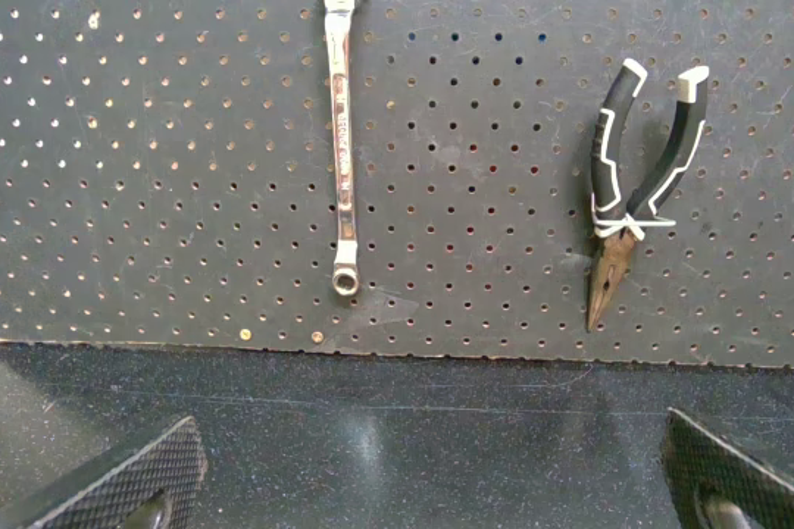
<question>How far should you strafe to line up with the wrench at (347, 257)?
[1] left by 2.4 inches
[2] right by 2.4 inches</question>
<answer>1</answer>
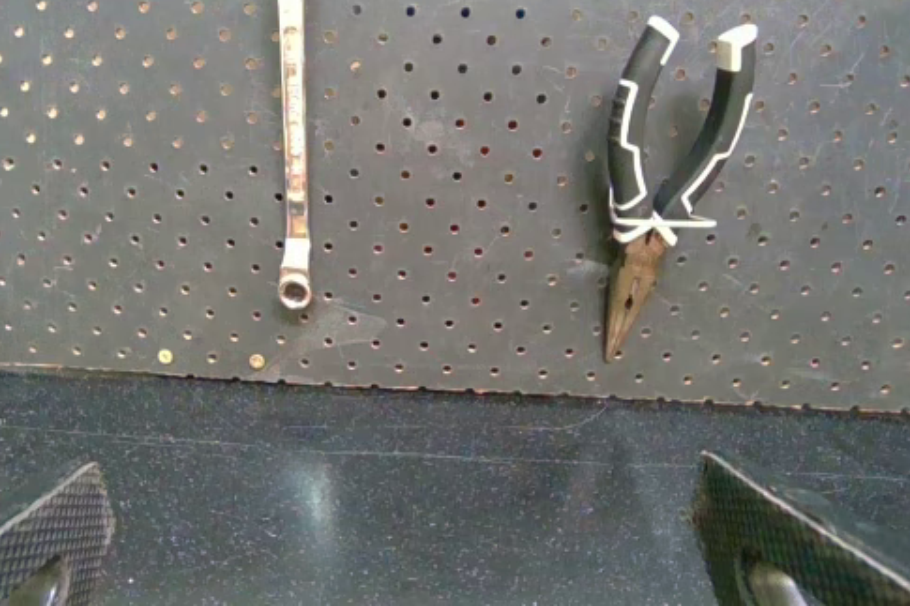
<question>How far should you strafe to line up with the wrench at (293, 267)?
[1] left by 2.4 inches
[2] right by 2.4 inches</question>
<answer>1</answer>
